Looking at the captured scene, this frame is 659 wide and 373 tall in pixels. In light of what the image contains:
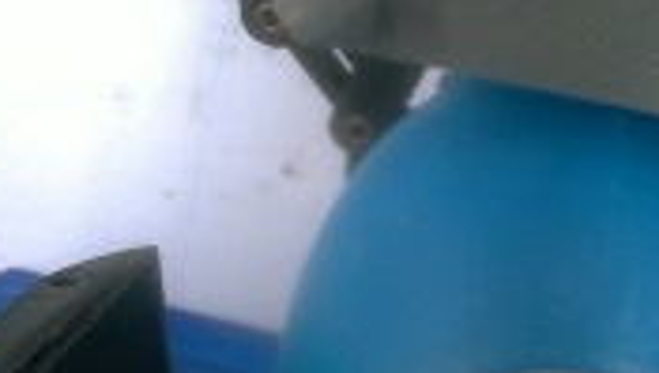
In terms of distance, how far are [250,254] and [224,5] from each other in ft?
0.37

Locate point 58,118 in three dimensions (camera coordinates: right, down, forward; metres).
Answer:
(-0.121, -0.030, 0.394)

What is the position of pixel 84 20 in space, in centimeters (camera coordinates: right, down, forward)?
(-10.5, -7.2, 38.1)

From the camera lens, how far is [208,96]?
37.6 centimetres

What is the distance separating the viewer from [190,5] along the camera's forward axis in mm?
370

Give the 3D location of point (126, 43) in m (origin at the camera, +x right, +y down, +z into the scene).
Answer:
(-0.087, -0.062, 0.380)

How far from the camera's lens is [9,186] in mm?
407

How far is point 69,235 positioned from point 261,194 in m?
0.10

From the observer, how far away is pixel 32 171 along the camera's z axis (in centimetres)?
40.3

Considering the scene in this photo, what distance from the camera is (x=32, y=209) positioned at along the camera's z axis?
1.335 feet

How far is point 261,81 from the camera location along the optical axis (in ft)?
1.21

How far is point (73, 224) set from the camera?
1.326 feet

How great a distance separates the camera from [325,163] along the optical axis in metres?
0.37

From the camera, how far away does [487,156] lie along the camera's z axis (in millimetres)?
87
